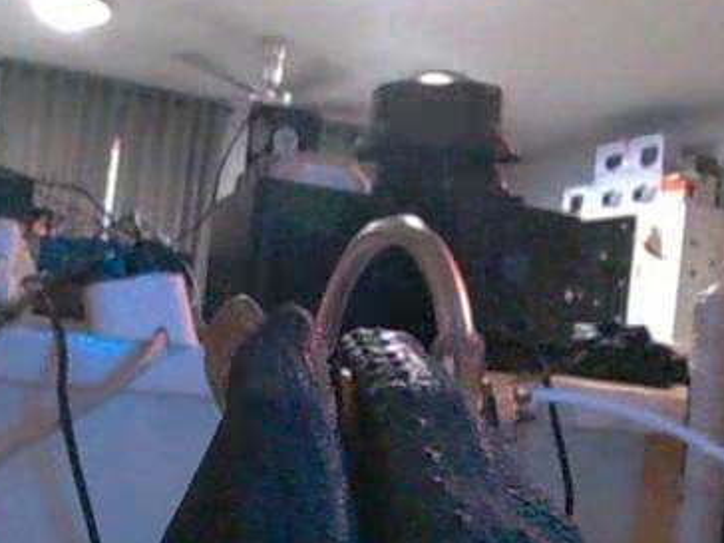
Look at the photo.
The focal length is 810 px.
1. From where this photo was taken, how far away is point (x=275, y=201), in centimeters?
around 68.5 cm
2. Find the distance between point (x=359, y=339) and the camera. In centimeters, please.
around 9.8 cm
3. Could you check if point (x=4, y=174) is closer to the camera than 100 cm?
yes
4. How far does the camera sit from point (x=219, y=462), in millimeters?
around 69 mm
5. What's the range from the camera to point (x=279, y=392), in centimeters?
around 7.5 cm
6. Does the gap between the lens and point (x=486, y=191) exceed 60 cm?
yes
